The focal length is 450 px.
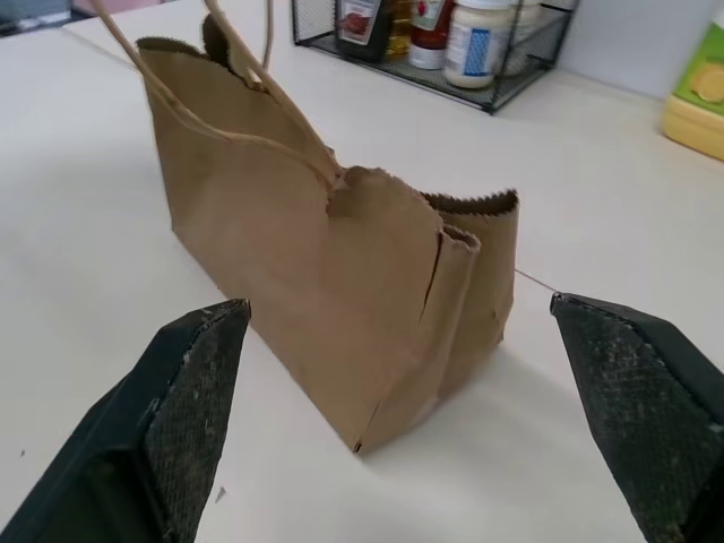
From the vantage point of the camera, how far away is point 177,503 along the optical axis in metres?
0.07

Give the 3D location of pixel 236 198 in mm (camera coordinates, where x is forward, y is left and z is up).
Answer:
(224, 60, 37)

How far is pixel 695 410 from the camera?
0.199 ft

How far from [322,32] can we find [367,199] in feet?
1.87

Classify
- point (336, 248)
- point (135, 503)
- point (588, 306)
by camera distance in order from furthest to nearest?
point (336, 248) → point (588, 306) → point (135, 503)

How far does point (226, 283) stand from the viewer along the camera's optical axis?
269mm

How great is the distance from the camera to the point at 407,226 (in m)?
0.14

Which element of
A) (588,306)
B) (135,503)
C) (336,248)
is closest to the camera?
(135,503)

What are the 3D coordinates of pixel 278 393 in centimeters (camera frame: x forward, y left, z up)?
(22.9, 4.0, -6.2)

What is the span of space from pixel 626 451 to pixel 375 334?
109 millimetres

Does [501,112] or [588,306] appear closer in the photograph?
[588,306]

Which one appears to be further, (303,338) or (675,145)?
(675,145)

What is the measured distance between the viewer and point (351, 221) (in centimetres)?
16.2

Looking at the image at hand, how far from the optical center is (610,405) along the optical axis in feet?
0.26

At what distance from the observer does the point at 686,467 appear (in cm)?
6.2

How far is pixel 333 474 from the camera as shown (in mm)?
200

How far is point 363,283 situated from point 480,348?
0.262ft

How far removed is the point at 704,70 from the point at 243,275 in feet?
1.52

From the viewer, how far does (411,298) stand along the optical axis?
0.15 metres

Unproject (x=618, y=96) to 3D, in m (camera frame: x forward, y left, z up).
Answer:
(0.534, -0.315, 0.212)

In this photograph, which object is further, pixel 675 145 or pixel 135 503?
pixel 675 145

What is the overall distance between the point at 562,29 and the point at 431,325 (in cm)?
56.0
